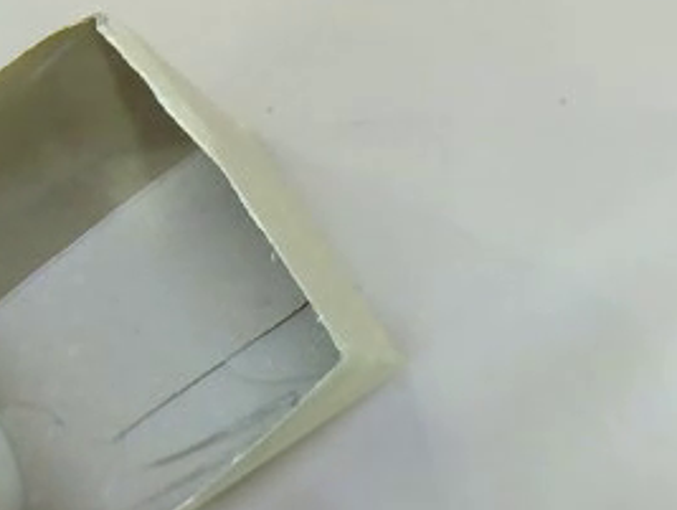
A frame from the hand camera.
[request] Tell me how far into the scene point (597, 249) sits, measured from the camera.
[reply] 0.235 meters
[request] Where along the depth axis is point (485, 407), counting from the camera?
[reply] 0.234 meters
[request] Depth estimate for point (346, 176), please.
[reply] 0.252 meters
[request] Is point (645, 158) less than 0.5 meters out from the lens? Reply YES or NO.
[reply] YES
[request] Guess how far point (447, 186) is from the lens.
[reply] 0.246 meters
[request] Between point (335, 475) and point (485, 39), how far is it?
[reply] 0.126 meters
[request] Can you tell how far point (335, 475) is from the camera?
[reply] 0.239 meters
